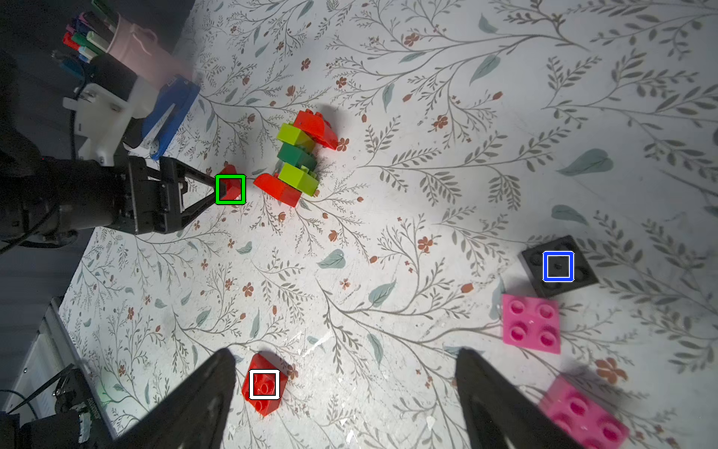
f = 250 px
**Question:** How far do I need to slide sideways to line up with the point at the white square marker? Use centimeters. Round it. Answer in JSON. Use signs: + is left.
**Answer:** {"left_cm": 8}

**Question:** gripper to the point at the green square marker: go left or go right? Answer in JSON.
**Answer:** {"result": "left"}

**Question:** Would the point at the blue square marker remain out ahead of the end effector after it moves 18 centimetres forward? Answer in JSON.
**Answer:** {"result": false}

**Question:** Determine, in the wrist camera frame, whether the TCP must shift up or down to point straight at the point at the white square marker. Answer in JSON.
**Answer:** {"result": "down"}

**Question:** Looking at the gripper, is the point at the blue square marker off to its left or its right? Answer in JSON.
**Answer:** {"result": "right"}

